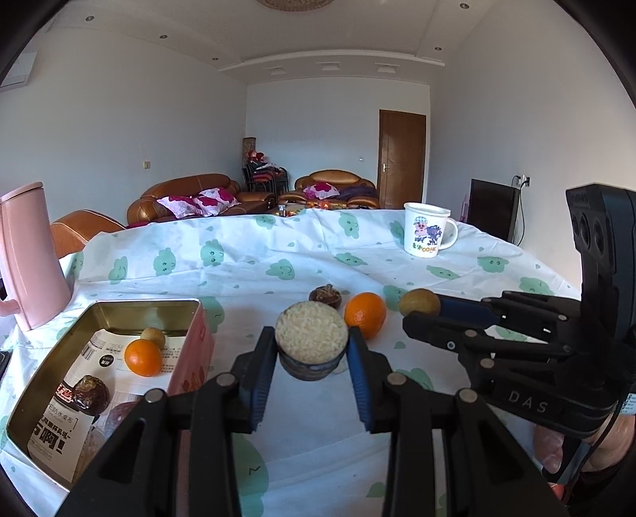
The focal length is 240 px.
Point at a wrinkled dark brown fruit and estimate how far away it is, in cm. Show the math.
Position in the image: (328, 295)
Opposite edges: (313, 290), (341, 299)
Size in the image = sqrt((341 - 313)^2 + (299 - 290)^2) = 29 px
Real size: about 3.4 cm
Distance from the camera = focal length * real size / size in the image = 240 * 3.4 / 29 = 28.1 cm
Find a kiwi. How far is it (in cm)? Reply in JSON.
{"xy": [422, 300], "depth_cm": 14.7}
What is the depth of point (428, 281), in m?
0.35
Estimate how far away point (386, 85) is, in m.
3.33
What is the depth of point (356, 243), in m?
0.49
